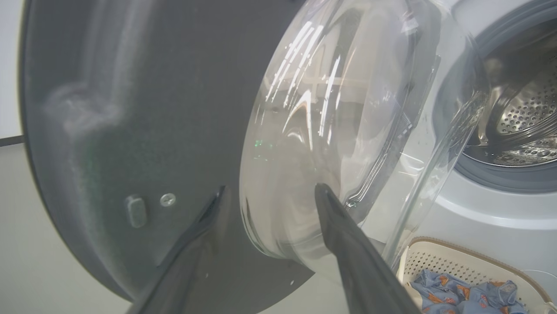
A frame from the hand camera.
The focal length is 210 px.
1. How far is point (515, 73) from me, looking through this camera? No need to be exact. Reply in plain English.
Depth: 13 in.
2. Estimate the distance that separates point (466, 179) and point (497, 190). No need to be exact. Reply in plain English.
Roughly 2 in in a straight line.
3. Point (463, 240) — depth? No need to be exact. Reply in plain English.
Roughly 19 in.
4. Please give distance of point (515, 73) from point (484, 199). No need to be exact. Reply in plain English.
I'd say 10 in.
5. Work out whether point (476, 26) or point (484, 199) is the more distant one. Reply in plain English.
I think point (484, 199).
6. What's the z-distance of point (466, 179) from the camera? No need to be exact. Reply in plain English.
The camera is 17 in from point (466, 179).
7. Checking: how far is point (497, 190) from my camera right now? No need to be exact. Reply in plain English.
About 16 in from the camera.
8. Any idea how far point (463, 240) is from point (476, 26)? No need to be exact. Reply in plain English.
Approximately 17 in.
